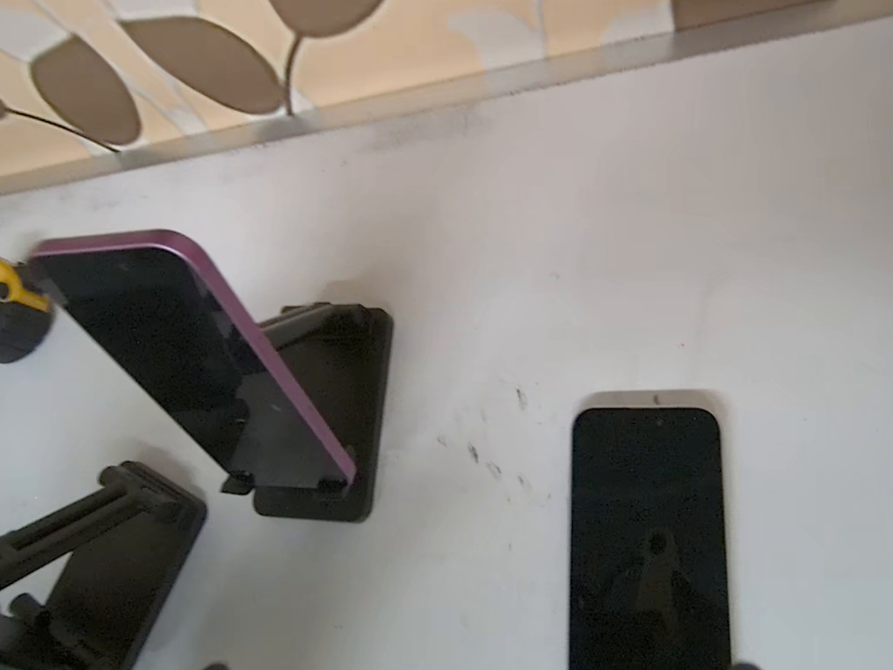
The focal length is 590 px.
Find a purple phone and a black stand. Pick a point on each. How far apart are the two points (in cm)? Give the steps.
Purple phone: pixel (146, 293), depth ≈ 20.2 cm
Black stand: pixel (328, 340), depth ≈ 34.8 cm
Gap across the image ≈ 2.7 cm
Depth gap = 34.8 - 20.2 = 14.6 cm
Total distance = √(gap across the image² + depth gap²) = √(2.7² + 14.6²) = 14.8 cm
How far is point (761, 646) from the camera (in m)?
0.256
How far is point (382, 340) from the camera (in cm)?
34.1
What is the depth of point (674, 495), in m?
0.275
